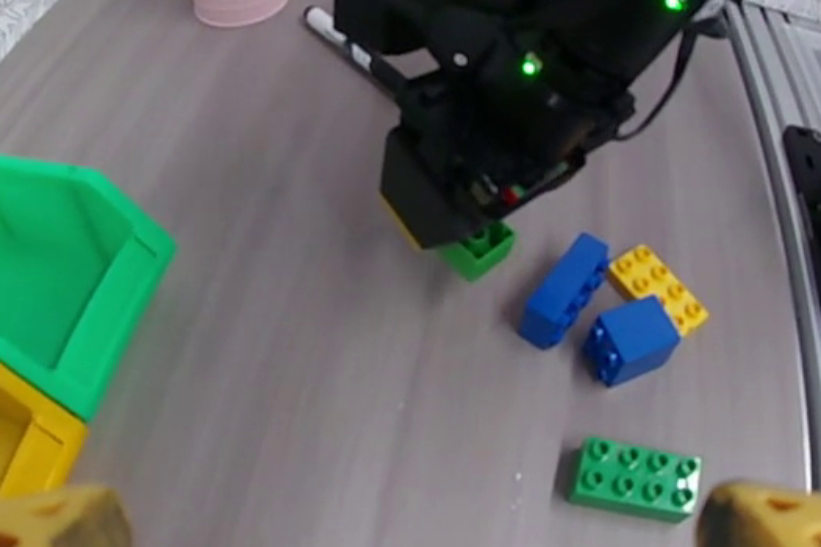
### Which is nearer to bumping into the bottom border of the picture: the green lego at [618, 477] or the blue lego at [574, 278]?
the green lego

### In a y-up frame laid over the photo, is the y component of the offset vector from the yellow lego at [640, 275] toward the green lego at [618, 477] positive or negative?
negative

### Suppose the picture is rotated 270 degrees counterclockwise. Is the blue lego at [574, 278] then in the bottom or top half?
bottom

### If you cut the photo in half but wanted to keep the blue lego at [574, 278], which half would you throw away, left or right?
left

